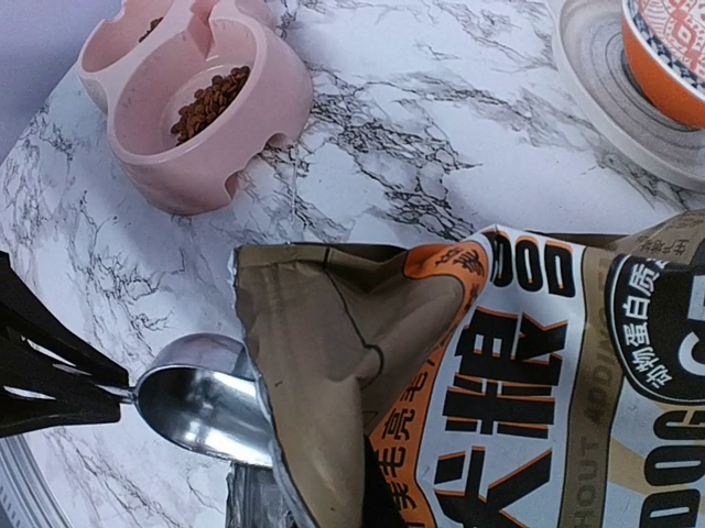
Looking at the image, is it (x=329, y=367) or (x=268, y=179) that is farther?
(x=268, y=179)

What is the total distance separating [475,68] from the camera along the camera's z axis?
23.3 centimetres

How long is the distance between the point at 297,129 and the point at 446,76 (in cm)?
11.0

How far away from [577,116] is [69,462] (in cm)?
47.0

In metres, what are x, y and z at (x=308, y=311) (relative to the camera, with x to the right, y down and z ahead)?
(-0.009, 0.013, 0.096)

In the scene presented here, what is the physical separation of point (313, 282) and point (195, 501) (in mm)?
198

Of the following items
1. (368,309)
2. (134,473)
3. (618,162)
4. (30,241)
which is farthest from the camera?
(30,241)

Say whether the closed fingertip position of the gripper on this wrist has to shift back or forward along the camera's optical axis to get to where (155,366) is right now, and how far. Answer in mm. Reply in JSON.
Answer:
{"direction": "forward", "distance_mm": 34}

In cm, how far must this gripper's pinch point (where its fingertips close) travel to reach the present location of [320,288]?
4.6

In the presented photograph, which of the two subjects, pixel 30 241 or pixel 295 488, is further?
pixel 30 241

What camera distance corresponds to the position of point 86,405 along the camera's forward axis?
4.49 inches

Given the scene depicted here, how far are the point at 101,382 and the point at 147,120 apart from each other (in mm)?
215

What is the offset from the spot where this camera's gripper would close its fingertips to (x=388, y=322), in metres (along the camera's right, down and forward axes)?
(0.010, -0.036, 0.001)

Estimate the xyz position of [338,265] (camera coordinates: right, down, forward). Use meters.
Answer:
(-0.002, 0.001, 0.118)

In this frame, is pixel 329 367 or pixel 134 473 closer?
pixel 329 367

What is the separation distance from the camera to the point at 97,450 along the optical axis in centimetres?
22.7

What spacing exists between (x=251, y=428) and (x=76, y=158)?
1.121ft

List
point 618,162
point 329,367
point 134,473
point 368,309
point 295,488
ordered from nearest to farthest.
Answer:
1. point 295,488
2. point 329,367
3. point 368,309
4. point 618,162
5. point 134,473

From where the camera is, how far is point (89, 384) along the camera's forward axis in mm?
116

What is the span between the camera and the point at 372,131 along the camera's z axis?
0.24 meters

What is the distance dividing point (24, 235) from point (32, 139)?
0.15 m

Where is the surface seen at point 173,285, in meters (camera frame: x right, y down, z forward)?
(-0.117, 0.017, 0.243)

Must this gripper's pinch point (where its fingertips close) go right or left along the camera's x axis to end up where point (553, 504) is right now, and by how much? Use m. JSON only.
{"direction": "right", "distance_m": 0.087}

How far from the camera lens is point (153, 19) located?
32.4cm

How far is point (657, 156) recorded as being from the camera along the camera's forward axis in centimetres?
16.2

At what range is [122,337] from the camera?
24.4 cm

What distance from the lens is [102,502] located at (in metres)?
0.21
